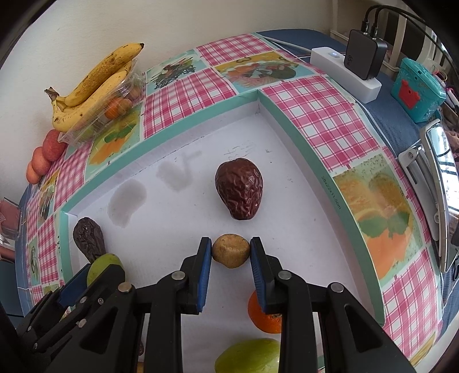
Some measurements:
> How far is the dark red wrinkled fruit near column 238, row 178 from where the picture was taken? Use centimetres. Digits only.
11.7
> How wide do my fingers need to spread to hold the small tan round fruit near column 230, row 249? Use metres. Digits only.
0.025
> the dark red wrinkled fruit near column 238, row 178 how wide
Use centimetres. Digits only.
3.1
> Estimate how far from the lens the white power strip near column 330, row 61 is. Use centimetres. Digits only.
16.0
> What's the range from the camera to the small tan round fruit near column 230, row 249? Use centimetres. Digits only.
11.2
